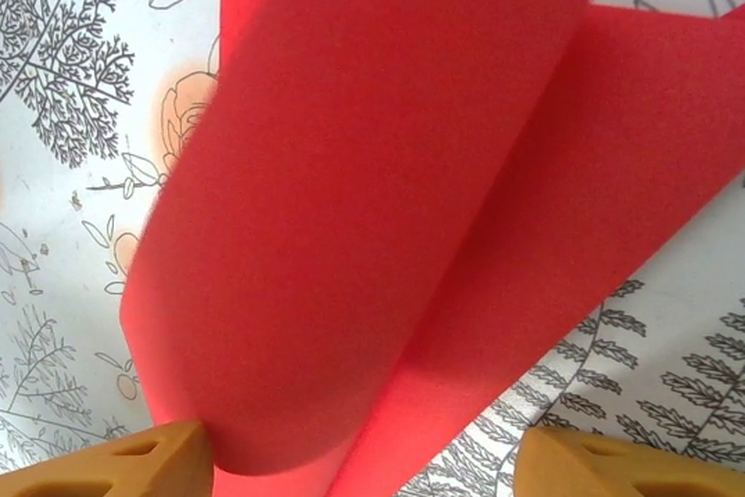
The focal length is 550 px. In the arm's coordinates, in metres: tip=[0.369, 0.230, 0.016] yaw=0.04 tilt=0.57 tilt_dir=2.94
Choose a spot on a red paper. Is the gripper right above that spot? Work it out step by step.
Red paper: at (321, 251)
Spot straight below the gripper: (389, 430)
Offset right in the image ~ -0.001 m
Offset up in the image ~ 0.038 m
Image right, in the arm's axes = (cos(yaw), sin(yaw)) = (cos(0.04), sin(0.04)) = (0.999, 0.040)
Image up, in the arm's axes = (-sin(yaw), cos(yaw)) = (-0.040, 0.999)
Move = offset right * image right + offset up * image up = -0.001 * (0.999, 0.040) + 0.038 * (-0.040, 0.999) = (-0.003, 0.038) m
New position = tip + move = (0.369, 0.230) + (-0.003, 0.038) = (0.366, 0.268) m
Distance to move = sqrt((-0.003)**2 + 0.038**2) = 0.038 m
Lined up (within 0.02 m)? 0.038 >= 0.02, so no
